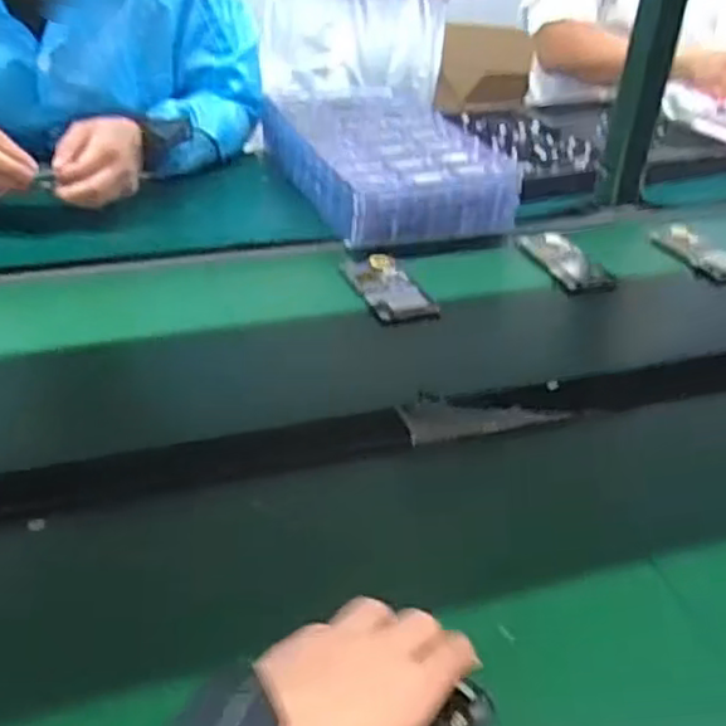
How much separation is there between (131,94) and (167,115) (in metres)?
0.10

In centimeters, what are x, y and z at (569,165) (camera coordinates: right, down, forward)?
(28.9, -27.7, 118.4)

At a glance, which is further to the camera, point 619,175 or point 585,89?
point 585,89

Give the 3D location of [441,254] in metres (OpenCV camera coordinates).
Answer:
(0.092, -0.128, 1.001)

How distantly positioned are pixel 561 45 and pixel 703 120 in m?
0.31

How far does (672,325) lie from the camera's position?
3.590 ft

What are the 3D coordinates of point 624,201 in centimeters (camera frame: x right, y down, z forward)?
(33.2, -20.5, 107.5)

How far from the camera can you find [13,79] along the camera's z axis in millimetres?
1036

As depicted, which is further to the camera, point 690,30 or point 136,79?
point 690,30

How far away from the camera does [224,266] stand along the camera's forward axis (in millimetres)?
909

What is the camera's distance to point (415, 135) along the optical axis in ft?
3.53

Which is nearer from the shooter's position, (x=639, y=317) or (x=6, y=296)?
(x=6, y=296)

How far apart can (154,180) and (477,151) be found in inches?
16.85

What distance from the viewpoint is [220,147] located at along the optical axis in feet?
3.57

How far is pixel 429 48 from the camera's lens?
5.263ft

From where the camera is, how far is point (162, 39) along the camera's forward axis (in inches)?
42.86

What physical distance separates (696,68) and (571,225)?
1.625 ft

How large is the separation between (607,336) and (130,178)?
24.77 inches

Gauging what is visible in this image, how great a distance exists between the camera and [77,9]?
1.03 meters

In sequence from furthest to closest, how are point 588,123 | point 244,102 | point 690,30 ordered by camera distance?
1. point 690,30
2. point 588,123
3. point 244,102

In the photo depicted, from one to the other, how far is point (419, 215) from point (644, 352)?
0.38 meters

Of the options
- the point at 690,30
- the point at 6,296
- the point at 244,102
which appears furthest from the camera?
the point at 690,30

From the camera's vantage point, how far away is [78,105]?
3.580 feet
